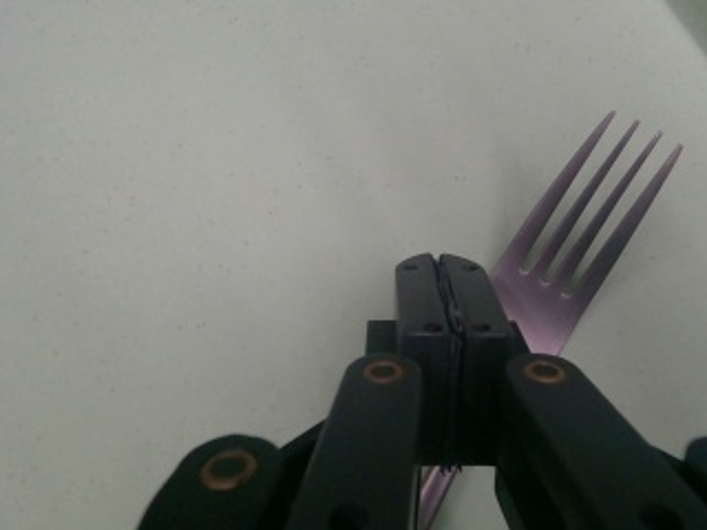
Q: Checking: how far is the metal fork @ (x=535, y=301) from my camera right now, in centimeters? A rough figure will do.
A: 11 cm, roughly.
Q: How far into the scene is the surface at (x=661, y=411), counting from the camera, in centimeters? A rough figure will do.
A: It's roughly 11 cm from the lens.
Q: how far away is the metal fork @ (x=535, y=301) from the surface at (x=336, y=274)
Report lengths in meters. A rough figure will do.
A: That's roughly 0.05 m.
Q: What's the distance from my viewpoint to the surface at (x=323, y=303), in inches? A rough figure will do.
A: Estimated at 5 in.
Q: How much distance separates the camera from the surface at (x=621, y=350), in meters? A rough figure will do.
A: That's 0.11 m.
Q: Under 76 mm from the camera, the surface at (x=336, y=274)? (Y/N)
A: N
